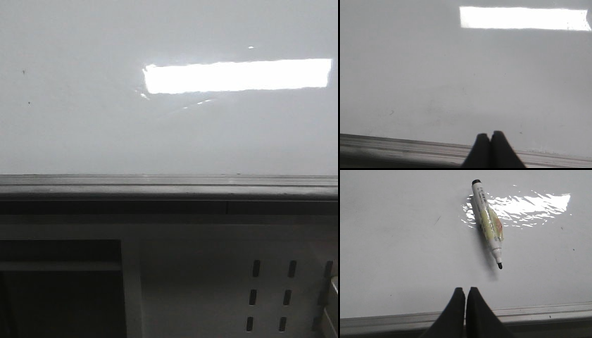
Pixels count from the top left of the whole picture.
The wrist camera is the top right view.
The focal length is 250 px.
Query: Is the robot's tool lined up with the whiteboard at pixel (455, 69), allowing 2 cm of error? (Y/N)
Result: N
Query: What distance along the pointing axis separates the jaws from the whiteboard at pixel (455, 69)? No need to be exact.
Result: 0.15 m
